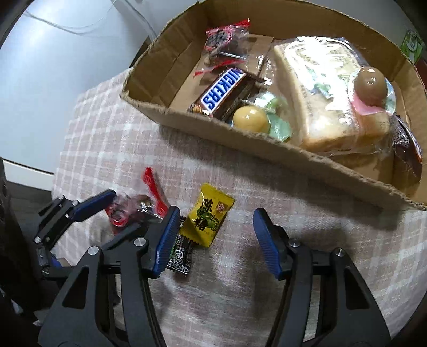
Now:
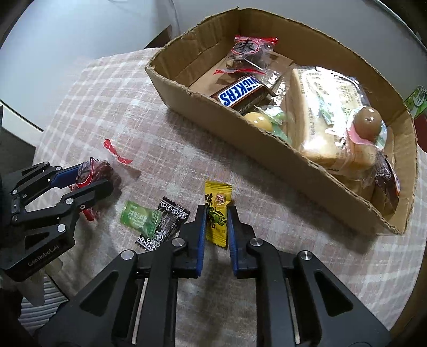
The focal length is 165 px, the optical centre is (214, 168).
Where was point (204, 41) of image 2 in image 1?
[174, 47]
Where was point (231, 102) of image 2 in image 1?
[215, 103]
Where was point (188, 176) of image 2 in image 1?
[194, 190]
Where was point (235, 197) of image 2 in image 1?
[246, 202]
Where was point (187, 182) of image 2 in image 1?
[194, 196]
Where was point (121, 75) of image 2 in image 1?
[110, 103]
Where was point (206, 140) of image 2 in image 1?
[204, 147]
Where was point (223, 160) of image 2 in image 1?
[225, 165]
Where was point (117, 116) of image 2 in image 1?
[115, 144]
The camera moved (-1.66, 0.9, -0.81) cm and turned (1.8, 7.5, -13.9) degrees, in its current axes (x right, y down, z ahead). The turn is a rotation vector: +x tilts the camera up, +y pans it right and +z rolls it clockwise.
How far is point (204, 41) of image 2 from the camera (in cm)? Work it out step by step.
In image 1: (174, 47)
Lens distortion: too large to triangulate
Depth by eye ≈ 14.2 cm
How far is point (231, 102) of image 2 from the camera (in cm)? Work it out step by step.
In image 1: (215, 103)
Lens distortion: too large to triangulate
Depth by eye ≈ 12.6 cm
